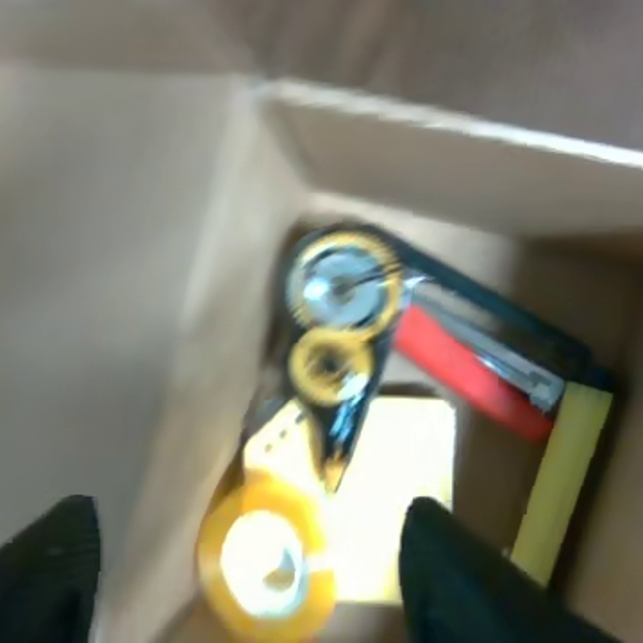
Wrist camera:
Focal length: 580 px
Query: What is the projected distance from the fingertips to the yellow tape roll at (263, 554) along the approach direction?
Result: 0.089 meters
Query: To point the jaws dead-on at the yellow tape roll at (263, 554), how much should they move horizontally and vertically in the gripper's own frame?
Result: right by 0.008 meters, then down by 0.105 meters
